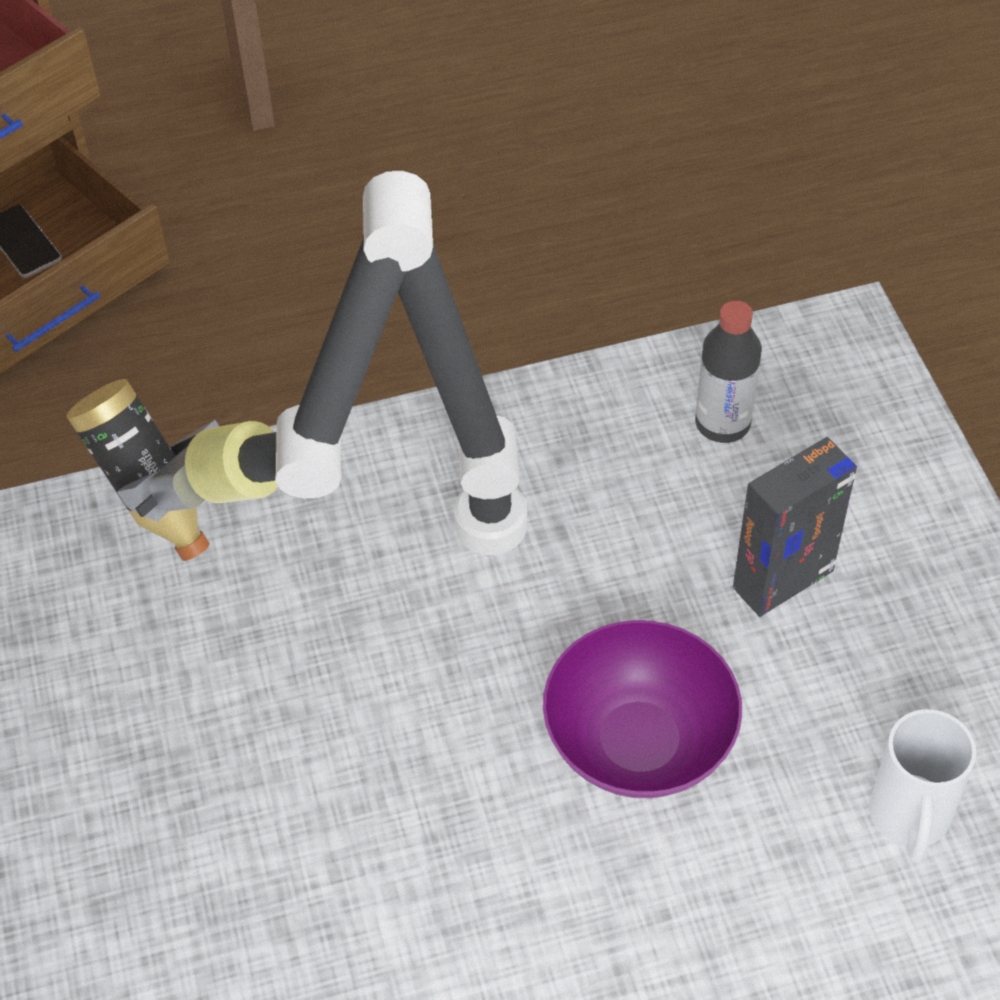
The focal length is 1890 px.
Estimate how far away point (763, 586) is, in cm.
170.6
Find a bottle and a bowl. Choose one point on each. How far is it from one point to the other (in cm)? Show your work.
Bottle: at (728, 376), depth ≈ 178.3 cm
Bowl: at (642, 708), depth ≈ 169.0 cm
Difference in the image plane ≈ 31.6 cm
Depth difference = 178.3 - 169.0 = 9.3 cm
Distance = √(difference in the image plane² + depth difference²) = √(31.6² + 9.3²) = 32.9 cm
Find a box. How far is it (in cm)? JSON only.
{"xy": [793, 525], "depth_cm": 164.7}
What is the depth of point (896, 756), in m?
1.610
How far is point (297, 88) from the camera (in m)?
3.411
